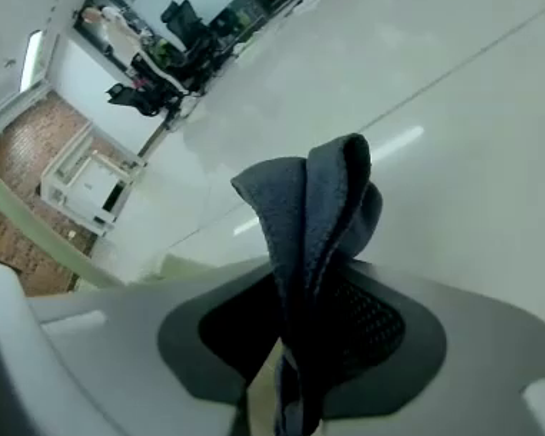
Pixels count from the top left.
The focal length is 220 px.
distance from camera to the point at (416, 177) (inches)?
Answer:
6.1in or so.
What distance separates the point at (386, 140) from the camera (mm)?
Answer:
About 188mm from the camera.
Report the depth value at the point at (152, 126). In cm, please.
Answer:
Maybe 380.0cm.
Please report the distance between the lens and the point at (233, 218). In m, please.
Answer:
About 0.343m.
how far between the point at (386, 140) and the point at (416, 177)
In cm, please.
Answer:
About 5.7cm.
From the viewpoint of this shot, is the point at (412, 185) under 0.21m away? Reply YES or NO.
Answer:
YES
